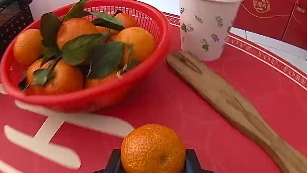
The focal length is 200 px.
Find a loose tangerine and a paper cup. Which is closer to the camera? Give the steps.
Loose tangerine: pixel (153, 155), depth ~ 9.7 cm
Paper cup: pixel (208, 18), depth ~ 17.2 cm
Comparison: 9.7 < 17.2
Closer to the camera: loose tangerine
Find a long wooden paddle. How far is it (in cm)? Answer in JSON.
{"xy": [265, 128], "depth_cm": 15.2}
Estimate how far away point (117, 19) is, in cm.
16.5
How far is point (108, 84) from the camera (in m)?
0.125
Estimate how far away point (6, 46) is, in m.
0.221
